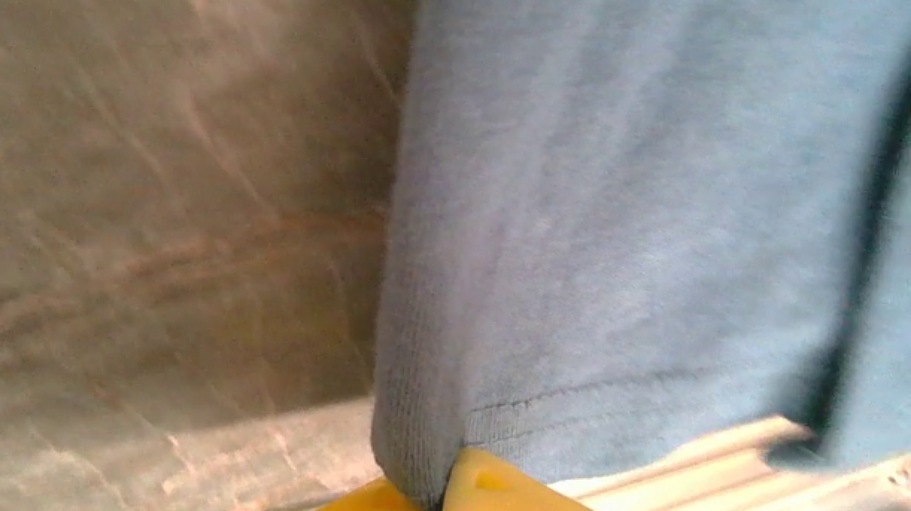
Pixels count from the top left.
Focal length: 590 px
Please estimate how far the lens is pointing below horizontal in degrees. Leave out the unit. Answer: 45
